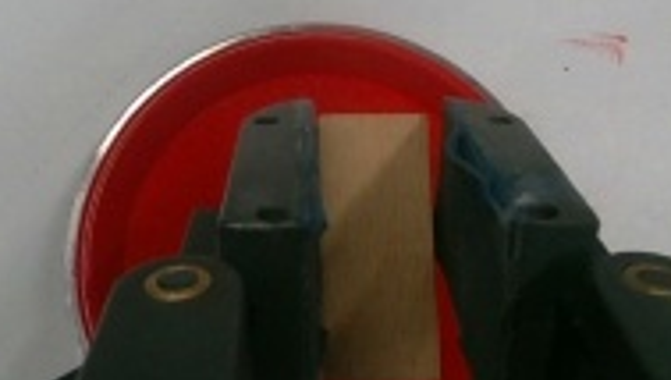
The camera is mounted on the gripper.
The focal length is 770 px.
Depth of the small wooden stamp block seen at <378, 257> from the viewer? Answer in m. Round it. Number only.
0.09

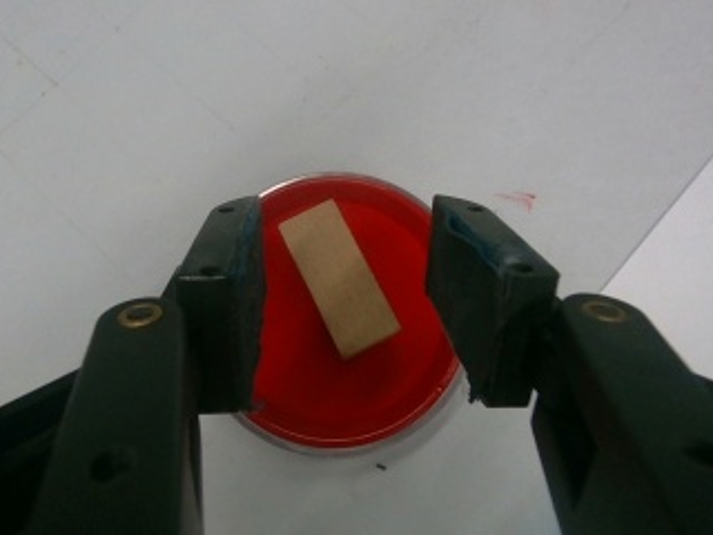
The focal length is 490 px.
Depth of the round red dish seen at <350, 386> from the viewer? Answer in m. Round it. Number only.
0.13

